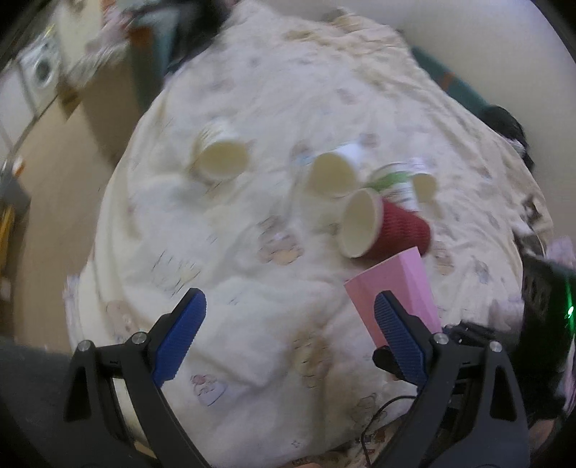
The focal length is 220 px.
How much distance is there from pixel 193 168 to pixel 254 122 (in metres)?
0.160

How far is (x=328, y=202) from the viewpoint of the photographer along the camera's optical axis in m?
0.324

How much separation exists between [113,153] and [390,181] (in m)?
1.085

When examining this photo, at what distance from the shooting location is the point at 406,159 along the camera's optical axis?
0.416 m

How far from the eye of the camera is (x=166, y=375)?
6.2 centimetres

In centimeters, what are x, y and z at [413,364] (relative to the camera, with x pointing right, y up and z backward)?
(4.9, -5.3, -6.6)

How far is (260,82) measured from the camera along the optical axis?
43.4 centimetres

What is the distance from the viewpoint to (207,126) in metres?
0.273

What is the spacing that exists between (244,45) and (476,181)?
0.810 m

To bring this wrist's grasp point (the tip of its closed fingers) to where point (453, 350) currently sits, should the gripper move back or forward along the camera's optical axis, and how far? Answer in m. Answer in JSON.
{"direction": "back", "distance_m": 0.073}

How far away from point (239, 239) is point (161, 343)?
0.647 ft

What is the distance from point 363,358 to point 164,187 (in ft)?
1.045

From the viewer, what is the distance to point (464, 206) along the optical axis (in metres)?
0.408

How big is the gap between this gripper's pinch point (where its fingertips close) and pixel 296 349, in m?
0.105

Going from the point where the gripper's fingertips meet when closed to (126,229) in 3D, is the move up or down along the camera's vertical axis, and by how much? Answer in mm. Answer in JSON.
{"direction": "up", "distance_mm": 37}

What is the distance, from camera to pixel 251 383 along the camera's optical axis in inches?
6.33

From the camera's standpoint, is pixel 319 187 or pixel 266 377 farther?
pixel 319 187

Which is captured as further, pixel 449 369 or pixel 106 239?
pixel 106 239

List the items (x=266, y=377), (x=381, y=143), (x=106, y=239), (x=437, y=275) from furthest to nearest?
1. (x=381, y=143)
2. (x=437, y=275)
3. (x=106, y=239)
4. (x=266, y=377)

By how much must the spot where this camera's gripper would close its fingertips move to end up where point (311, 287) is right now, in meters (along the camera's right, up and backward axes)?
(0.025, -0.029, -0.115)

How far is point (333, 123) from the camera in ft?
1.382

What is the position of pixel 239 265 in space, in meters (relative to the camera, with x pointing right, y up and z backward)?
(-0.057, -0.039, -0.246)

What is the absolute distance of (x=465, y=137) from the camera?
0.539 m

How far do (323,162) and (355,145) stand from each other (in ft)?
0.268

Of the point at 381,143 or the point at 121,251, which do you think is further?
the point at 381,143

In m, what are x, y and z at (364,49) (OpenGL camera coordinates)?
(0.397, 0.967, -0.838)

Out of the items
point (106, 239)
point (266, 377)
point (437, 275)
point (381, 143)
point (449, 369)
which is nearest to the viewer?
point (449, 369)
